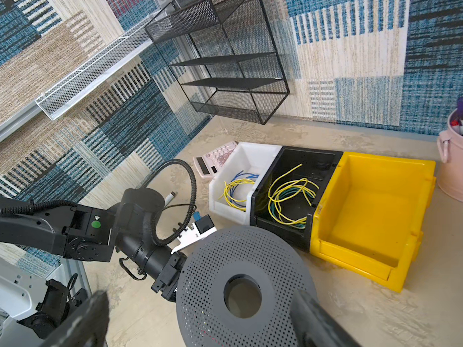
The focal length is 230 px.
the yellow bin at 376,199 max extent: 18.1 centimeters.
more distant: the yellow bin at 376,199 or the white bin at 251,158: The white bin.
